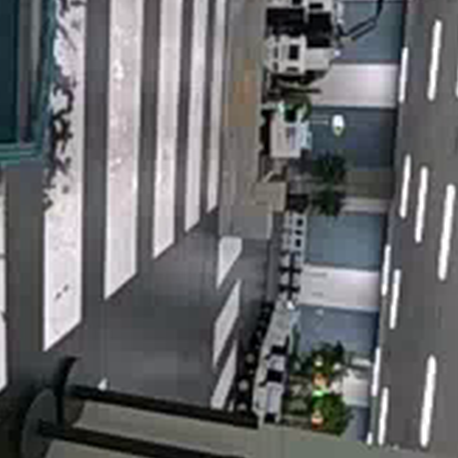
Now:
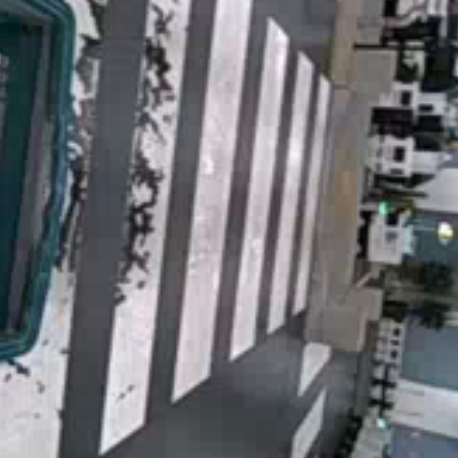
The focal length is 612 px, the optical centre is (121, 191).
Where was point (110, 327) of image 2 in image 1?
[42, 231]
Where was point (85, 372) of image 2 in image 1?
[23, 275]
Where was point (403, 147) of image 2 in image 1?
[296, 45]
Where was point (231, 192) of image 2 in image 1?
[142, 96]
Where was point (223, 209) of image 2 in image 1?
[135, 113]
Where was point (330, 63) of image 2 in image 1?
out of view
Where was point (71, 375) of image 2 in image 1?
[10, 279]
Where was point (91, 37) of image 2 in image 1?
out of view
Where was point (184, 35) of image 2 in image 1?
out of view
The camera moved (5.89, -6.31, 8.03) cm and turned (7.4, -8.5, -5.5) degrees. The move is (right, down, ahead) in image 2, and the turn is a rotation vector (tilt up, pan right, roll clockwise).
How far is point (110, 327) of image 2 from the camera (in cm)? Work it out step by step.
Same point in image 1: (42, 231)
Lens distortion: small
Corrected for the turn = (42, 231) rotated by (-7.4, 8.5, 5.5) degrees = (125, 307)
Shift in y = 307 − 327 = -20 px
Pixels from centre = 307 − 191 = 116 px
Depth = (focal length × move down − pixels from centre × move ahead) ÷ shift = (612 × (-6.31) − 116 × 8.03) ÷ (-20) = (-3861.72 − 931.48) ÷ (-20) = -4793.2 ÷ (-20) = 239.7 cm
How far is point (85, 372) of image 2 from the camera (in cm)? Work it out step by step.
Same point in image 1: (23, 275)
Lens distortion: small
Corrected for the turn = (23, 275) rotated by (-7.4, 8.5, 5.5) degrees = (102, 350)
Shift in y = 350 − 372 = -22 px
Pixels from centre = 350 − 191 = 159 px
Depth = (focal length × move down − pixels from centre × move ahead) ÷ shift = (612 × (-6.31) − 159 × 8.03) ÷ (-22) = (-3861.72 − 1276.77) ÷ (-22) = -5138.49 ÷ (-22) = 233.6 cm
